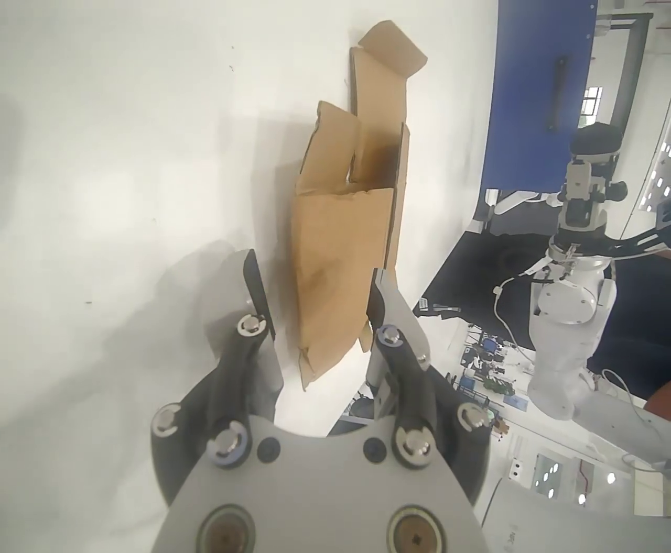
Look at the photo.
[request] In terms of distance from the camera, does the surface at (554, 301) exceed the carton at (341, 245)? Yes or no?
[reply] Yes.
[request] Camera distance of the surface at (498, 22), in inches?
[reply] Maybe 17.6 inches.
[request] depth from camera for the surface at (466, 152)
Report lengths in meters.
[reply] Close to 0.377 meters.
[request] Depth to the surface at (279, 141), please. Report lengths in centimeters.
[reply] I'd estimate 12.1 centimeters.
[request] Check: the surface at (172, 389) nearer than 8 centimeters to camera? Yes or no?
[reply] No.
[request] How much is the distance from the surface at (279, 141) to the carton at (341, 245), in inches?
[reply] About 2.4 inches.
